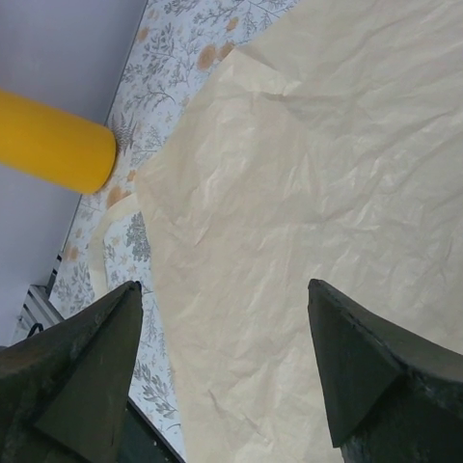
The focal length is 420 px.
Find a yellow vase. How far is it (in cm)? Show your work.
Location: (28, 135)
Edge pixels: (3, 164), (27, 98)
Apparent size = √((27 - 3)² + (164 - 98)²) = 70 px
Actual size ≈ 10.2 cm
Distance = focal length × actual size / apparent size = 420 × 10.2 / 70 = 61.2 cm
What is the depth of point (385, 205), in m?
0.342
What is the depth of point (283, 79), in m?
0.448
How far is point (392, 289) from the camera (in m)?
0.324
